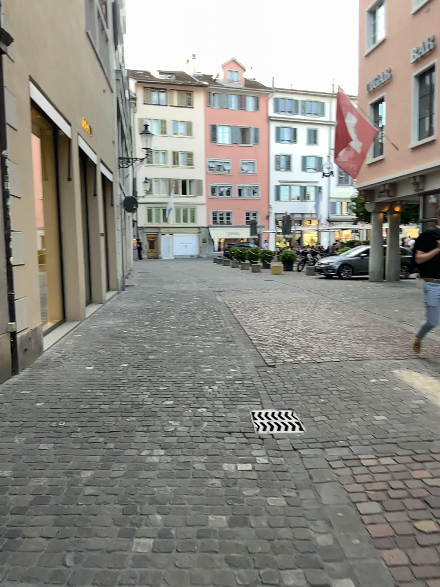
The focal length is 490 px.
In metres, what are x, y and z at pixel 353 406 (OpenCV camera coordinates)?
(1.12, 0.99, 4.08)

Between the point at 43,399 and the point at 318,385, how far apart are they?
2.51 meters

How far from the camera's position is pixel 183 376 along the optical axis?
496cm

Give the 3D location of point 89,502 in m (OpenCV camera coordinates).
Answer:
(-0.67, 1.11, 2.53)

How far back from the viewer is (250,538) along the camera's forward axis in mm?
2256

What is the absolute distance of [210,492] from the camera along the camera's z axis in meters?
2.66

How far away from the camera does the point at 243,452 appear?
3.23 metres

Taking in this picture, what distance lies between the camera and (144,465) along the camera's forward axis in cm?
297

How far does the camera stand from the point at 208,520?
239cm

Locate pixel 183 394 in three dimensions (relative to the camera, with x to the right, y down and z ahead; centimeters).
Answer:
(-32, 97, 439)

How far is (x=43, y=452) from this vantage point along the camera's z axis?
3.14 metres

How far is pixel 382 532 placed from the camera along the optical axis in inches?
90.4

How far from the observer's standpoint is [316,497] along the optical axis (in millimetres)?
2641

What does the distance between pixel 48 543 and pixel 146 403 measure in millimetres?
1940

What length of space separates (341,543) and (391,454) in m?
1.07
